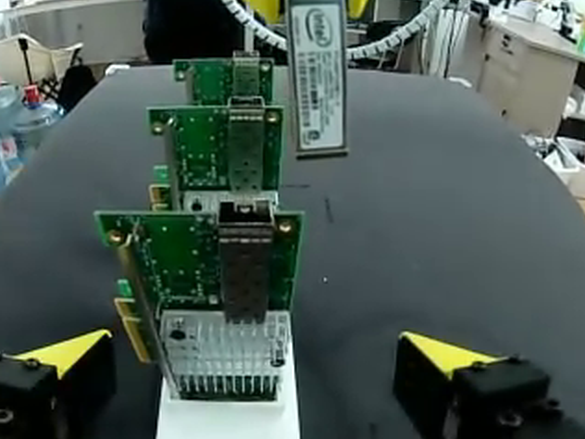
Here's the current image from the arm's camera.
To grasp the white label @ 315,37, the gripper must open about 1.4 centimetres.
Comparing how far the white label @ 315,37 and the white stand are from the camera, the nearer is the white label.
